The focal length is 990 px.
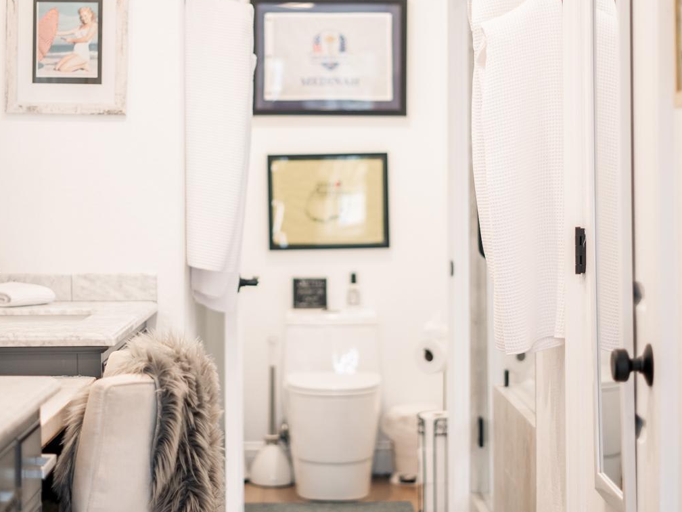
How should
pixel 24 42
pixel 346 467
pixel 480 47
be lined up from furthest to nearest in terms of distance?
pixel 346 467 → pixel 24 42 → pixel 480 47

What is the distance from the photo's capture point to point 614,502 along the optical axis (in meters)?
1.88

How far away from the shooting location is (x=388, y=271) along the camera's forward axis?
4698 mm

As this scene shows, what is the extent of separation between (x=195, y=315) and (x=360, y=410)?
3.81 ft

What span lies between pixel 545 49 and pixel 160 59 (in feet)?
4.07

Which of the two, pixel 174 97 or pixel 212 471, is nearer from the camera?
pixel 212 471

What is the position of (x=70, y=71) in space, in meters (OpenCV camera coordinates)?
(-0.81, -0.55, 2.91)

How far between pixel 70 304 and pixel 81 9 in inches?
34.5

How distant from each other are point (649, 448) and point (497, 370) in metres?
1.83

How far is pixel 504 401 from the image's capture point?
319 centimetres

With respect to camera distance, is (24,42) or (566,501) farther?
(24,42)

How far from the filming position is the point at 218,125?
9.97 ft

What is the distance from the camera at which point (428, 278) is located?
471cm

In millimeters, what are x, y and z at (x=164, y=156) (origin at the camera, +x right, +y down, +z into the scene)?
(-533, -299, 2957)

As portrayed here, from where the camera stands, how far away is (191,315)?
125 inches

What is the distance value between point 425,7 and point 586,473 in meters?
3.02

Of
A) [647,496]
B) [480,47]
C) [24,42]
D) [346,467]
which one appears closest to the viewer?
[647,496]

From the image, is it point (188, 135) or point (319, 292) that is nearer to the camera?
point (188, 135)

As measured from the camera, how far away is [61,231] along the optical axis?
295 cm

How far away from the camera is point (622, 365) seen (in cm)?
166

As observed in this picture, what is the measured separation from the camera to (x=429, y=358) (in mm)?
4120

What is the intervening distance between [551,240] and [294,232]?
248 cm

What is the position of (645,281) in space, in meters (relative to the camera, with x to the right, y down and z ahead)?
(0.51, 0.04, 1.65)
